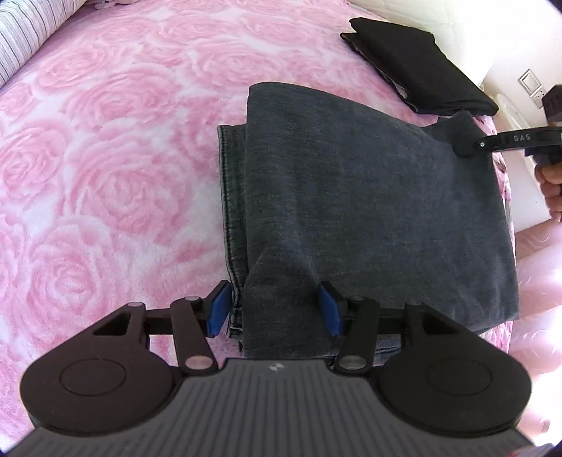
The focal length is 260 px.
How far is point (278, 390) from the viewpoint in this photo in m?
0.052

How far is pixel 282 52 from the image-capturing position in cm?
31.6

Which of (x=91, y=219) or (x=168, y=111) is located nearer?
(x=91, y=219)

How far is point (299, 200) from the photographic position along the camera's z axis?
16.4 cm

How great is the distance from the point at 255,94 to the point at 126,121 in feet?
0.468

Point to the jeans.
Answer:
(369, 211)

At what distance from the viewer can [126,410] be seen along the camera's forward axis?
0.132 feet

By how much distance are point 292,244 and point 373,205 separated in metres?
0.076

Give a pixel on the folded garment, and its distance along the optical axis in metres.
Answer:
(418,67), 0.344 metres

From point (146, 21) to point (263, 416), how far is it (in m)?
0.510

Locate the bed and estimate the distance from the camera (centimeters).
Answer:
(105,176), 19.3 centimeters

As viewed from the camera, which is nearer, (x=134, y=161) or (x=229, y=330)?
(x=229, y=330)

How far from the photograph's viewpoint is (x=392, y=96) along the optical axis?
0.337 meters

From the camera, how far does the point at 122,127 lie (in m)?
0.215

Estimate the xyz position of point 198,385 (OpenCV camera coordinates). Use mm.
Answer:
(-18, 37, 53)

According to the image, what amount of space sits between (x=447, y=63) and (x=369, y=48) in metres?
0.235

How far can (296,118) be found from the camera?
177mm

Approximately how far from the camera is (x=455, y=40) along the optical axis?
430mm

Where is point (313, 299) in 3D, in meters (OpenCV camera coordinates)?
(0.022, 0.040, 0.145)

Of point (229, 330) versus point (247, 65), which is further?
point (247, 65)
